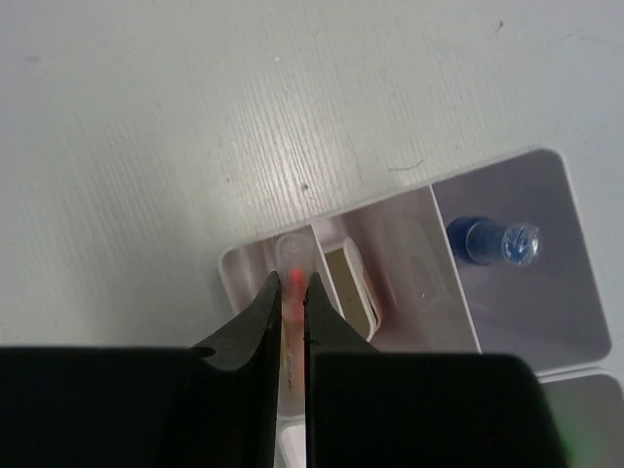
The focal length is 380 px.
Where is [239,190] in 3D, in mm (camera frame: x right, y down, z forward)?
(-49, -33, 259)

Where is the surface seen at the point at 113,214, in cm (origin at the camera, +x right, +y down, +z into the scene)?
(-12.8, -1.6, 24.5)

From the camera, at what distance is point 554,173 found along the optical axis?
0.507 feet

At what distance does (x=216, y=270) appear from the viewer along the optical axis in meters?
0.257

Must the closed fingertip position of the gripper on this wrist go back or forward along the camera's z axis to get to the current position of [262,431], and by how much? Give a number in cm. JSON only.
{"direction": "back", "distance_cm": 7.5}

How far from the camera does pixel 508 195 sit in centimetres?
17.1

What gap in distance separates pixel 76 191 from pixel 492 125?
30.1 centimetres

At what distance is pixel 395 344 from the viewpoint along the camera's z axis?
246 mm

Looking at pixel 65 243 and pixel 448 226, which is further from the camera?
pixel 65 243

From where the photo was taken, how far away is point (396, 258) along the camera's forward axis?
226 millimetres

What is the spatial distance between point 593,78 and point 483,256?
25.7 cm

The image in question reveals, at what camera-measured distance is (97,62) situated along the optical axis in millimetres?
241

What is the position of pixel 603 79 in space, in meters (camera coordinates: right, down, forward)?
(0.240, -0.132, 0.312)

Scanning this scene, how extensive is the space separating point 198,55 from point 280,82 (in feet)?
0.186

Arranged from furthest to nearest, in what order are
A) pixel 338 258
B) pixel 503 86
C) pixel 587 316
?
pixel 503 86
pixel 338 258
pixel 587 316

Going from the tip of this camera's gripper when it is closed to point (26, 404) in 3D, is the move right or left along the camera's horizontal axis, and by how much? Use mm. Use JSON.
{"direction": "left", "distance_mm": 17}

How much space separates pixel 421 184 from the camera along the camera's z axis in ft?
0.536

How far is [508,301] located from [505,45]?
0.696 ft

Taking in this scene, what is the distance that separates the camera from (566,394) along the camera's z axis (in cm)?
18.6

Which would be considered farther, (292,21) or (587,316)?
(292,21)

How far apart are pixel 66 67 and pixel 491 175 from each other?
0.842 feet

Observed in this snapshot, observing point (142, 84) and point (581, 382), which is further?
point (142, 84)

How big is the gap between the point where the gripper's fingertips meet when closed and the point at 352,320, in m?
0.091

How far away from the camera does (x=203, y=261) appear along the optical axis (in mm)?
256

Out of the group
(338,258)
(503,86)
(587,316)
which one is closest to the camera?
(587,316)

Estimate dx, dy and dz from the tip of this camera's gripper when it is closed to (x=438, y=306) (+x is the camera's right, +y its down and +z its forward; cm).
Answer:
(7.0, 1.7, 4.2)

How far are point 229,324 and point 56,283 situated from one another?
0.661ft
